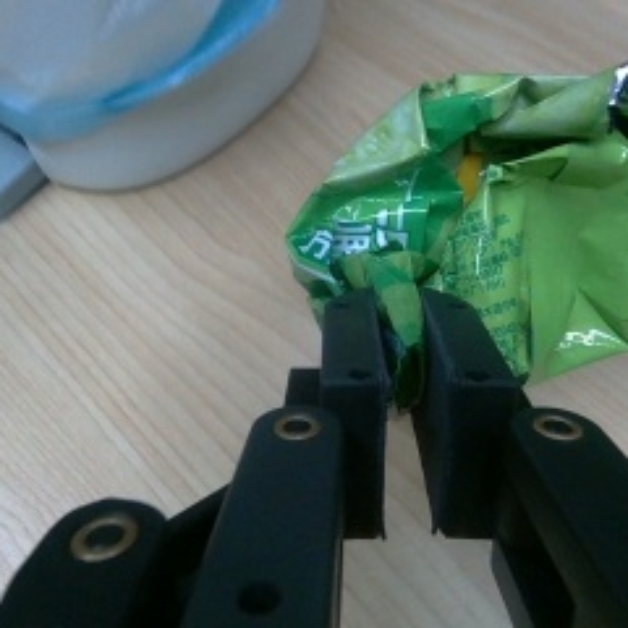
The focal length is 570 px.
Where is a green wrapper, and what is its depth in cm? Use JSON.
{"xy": [600, 223], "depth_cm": 12.1}
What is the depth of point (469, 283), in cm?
12.2
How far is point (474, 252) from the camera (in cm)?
12.1
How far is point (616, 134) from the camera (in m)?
0.119
